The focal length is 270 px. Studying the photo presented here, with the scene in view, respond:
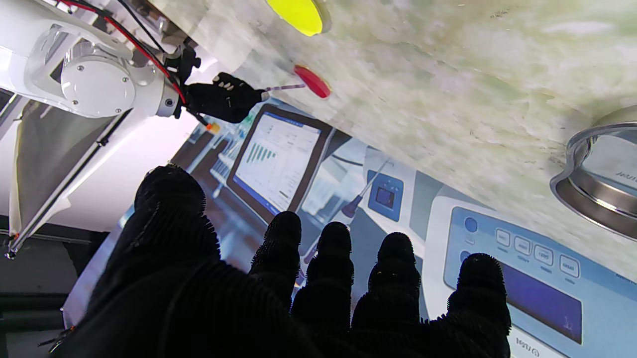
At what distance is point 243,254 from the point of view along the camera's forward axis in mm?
858

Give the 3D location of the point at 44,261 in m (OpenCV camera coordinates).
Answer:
(-2.998, 0.921, 2.960)

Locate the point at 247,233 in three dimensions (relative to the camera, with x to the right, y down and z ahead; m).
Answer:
(-0.223, 0.179, 0.885)

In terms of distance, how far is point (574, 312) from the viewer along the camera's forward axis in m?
0.457

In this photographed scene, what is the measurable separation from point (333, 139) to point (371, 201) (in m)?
0.245

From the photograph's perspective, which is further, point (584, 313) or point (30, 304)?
point (30, 304)

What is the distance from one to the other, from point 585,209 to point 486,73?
18.3 cm

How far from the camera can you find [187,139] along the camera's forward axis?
126.8 cm

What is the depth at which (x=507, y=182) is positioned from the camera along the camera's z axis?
378 mm

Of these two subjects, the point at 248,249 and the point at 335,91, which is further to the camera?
the point at 248,249

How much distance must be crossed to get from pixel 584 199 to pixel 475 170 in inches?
6.12

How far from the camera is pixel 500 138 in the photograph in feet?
0.926

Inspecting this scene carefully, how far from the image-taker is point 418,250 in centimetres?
61.9

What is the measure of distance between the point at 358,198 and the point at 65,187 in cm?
147.2

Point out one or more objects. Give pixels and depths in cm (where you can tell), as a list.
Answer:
- yellow disc (296, 12)
- thin glass rod (283, 88)
- round metal dish (597, 169): 23.0 cm

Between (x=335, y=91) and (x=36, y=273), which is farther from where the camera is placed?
(x=36, y=273)

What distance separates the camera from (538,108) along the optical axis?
209 millimetres

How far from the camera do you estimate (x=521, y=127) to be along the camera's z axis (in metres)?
0.242
